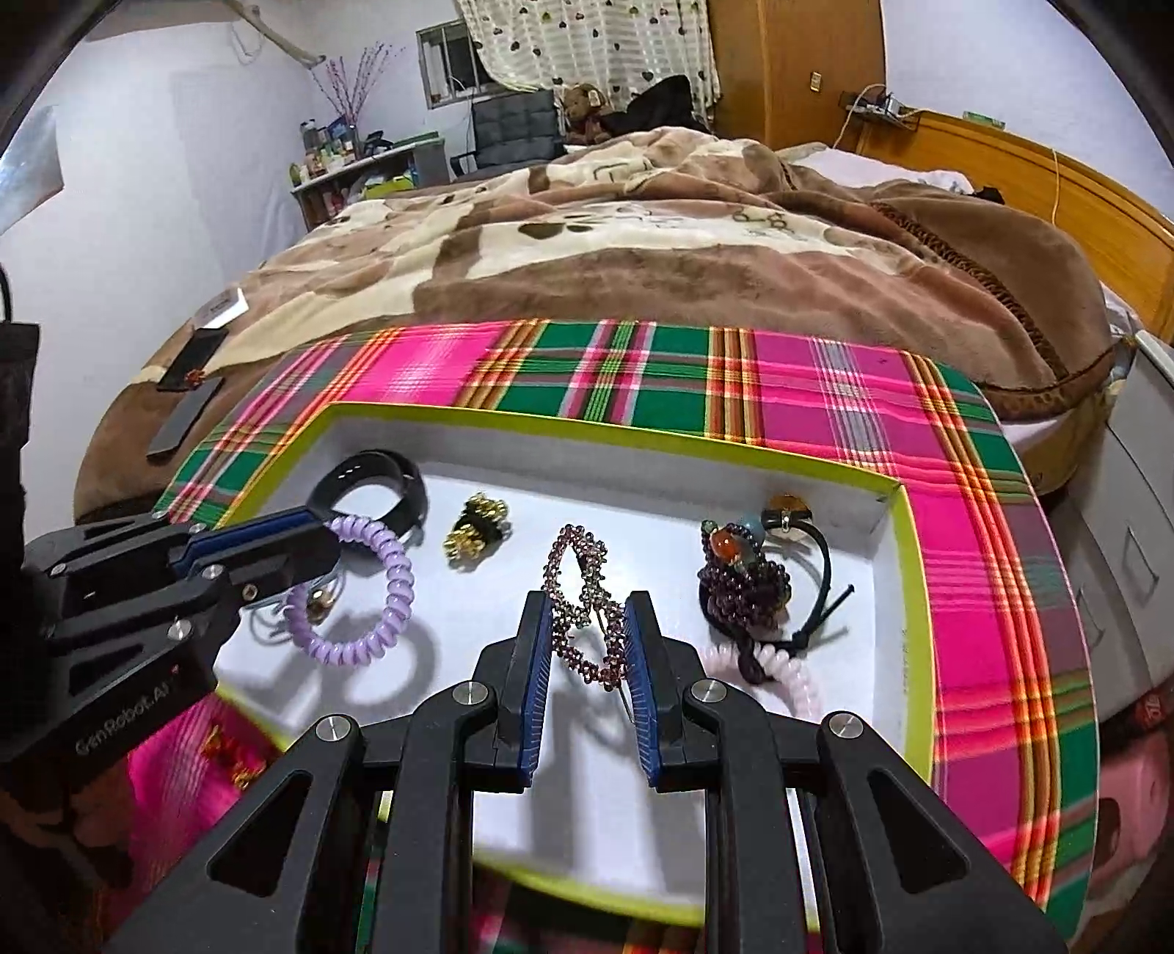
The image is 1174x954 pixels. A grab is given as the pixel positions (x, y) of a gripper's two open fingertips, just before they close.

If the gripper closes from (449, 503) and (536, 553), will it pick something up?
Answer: Yes

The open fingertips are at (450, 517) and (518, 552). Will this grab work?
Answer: Yes

